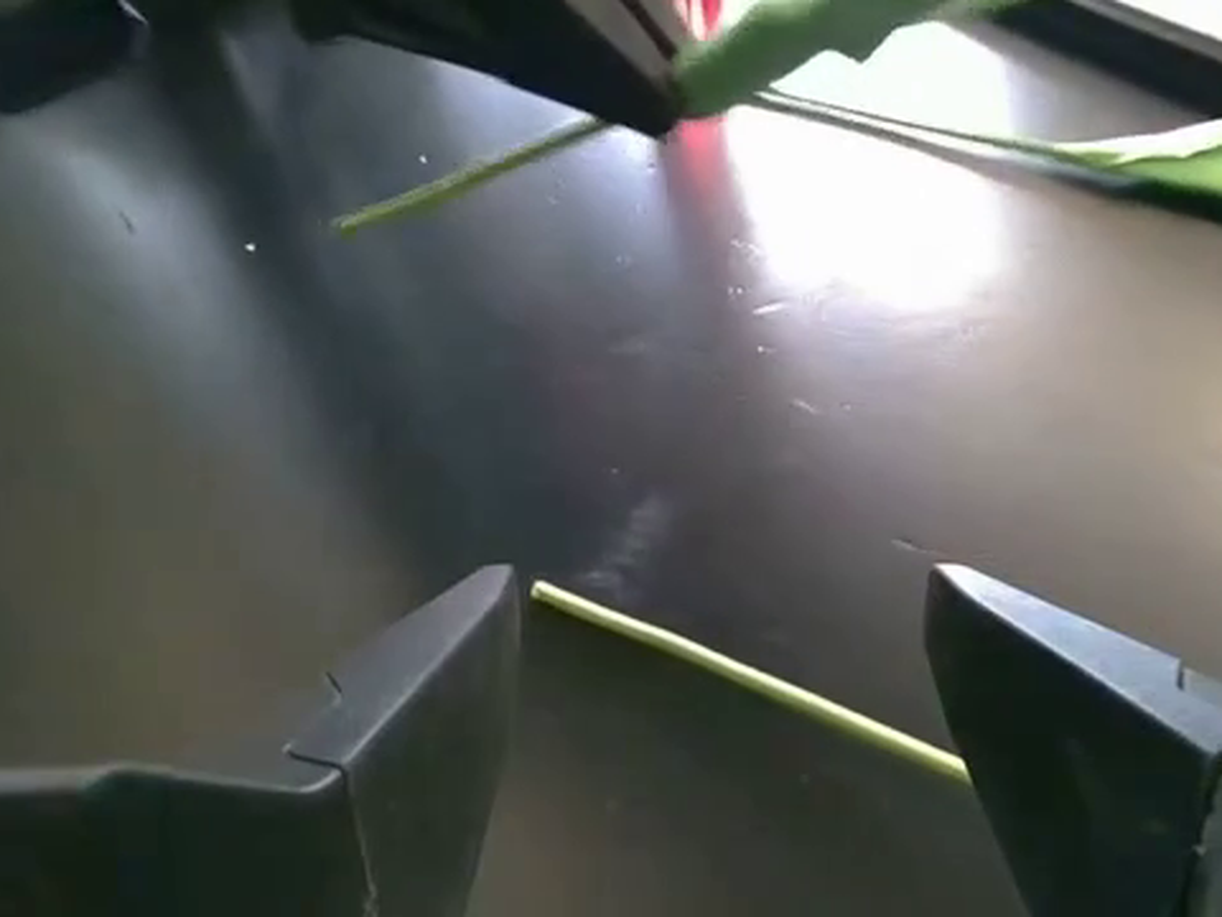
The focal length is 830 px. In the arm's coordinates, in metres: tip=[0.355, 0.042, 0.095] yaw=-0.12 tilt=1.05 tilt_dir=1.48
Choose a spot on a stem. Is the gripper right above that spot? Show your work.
Stem: pixel (665, 640)
Spot straight below the gripper: (727, 828)
Error right in the picture ≈ -0.015 m
Error up in the picture ≈ 0.047 m
Picture right, in the arm's axes = (cos(yaw), sin(yaw)) = (cos(-0.12), sin(-0.12)) = (0.993, -0.120)
Picture up, in the arm's axes = (-sin(yaw), cos(yaw)) = (0.120, 0.993)
Move = error right × picture right + error up × picture up = -0.015 × (0.993, -0.120) + 0.047 × (0.120, 0.993) = (-0.009, 0.048) m
New position = tip + move = (0.355, 0.042) + (-0.009, 0.048) = (0.346, 0.090) m
Distance to move = √((-0.009)² + 0.048²) = 0.049 m
Lined up (within 0.02 m)? 0.049 ≥ 0.02, so no
